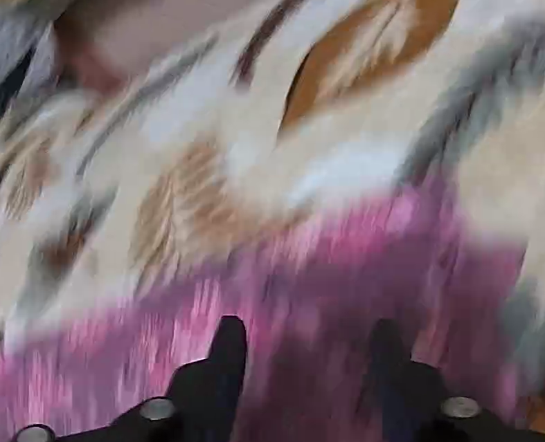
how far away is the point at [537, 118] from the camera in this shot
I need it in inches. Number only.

7.0

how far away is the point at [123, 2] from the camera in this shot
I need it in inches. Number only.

18.9

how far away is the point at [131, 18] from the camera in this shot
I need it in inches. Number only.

19.5

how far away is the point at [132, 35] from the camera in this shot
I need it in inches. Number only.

20.1

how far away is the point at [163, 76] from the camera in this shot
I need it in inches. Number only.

18.4

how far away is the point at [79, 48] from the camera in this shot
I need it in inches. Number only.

21.1

